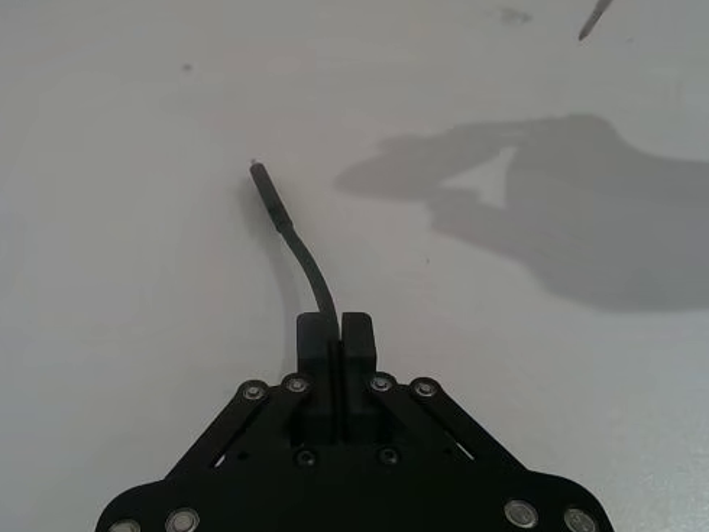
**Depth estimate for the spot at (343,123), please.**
It's about 0.289 meters away.

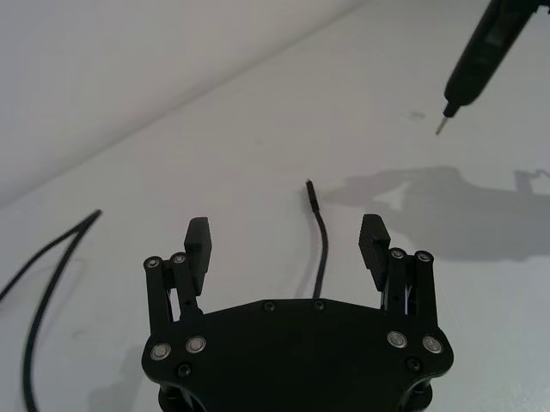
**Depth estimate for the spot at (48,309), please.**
It's about 0.312 meters away.

